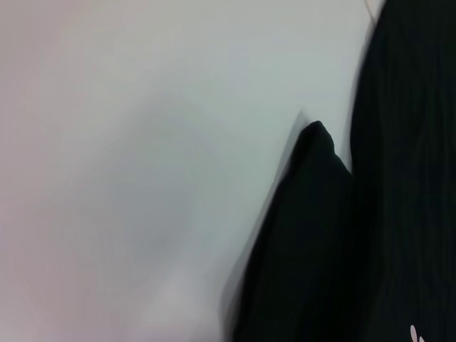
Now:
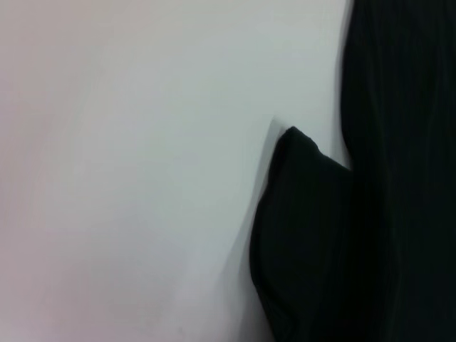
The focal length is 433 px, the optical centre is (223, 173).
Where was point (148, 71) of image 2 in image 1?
[214, 34]
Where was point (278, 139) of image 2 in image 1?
[302, 129]
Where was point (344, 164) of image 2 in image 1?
[348, 168]
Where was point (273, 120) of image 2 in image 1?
[301, 112]
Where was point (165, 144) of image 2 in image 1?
[217, 105]
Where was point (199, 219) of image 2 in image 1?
[233, 182]
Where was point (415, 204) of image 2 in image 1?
[395, 221]
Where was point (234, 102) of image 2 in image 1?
[274, 86]
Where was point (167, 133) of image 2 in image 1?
[220, 95]
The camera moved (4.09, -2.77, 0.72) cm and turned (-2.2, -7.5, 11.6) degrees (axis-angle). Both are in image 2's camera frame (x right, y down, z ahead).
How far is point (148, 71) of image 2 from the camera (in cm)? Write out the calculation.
Same point in image 1: (214, 34)
Lens distortion: small
Corrected for the turn = (214, 34) rotated by (2.2, 7.5, -11.6) degrees = (241, 14)
Parallax in x = 241 - 148 = 93 px
Pixels from centre = 241 - 223 = 18 px
Depth = (focal length * move right - pixels from centre * move ahead) / parallax = (433 * 4.09 - 18 * 0.72) / 93 = (1770.97 - 12.96) / 93 = 1758.01 / 93 = 18.9 cm
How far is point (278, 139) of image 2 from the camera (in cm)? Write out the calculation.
Same point in image 1: (302, 129)
Lens distortion: small
Corrected for the turn = (302, 129) rotated by (2.2, 7.5, -11.6) degrees = (350, 89)
Parallax in x = 350 - 278 = 72 px
Pixels from centre = 350 - 223 = 127 px
Depth = (focal length * move right - pixels from centre * move ahead) / parallax = (433 * 4.09 - 127 * 0.72) / 72 = (1770.97 - 91.44) / 72 = 1679.53 / 72 = 23.3 cm
